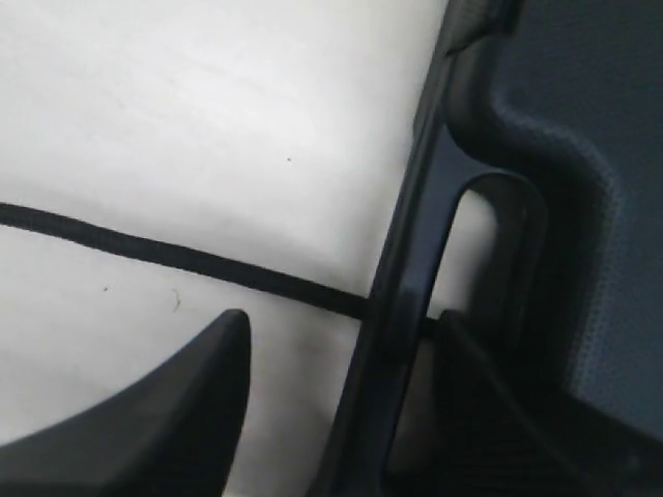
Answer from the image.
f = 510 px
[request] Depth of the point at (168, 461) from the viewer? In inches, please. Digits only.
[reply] 2.6
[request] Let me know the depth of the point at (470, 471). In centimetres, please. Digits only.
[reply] 9.4
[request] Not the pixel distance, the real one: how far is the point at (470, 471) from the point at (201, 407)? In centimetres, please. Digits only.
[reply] 5.1
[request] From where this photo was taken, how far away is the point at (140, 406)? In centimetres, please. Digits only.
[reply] 7.4
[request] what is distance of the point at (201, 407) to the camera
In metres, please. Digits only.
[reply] 0.081
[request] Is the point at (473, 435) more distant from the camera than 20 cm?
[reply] No.
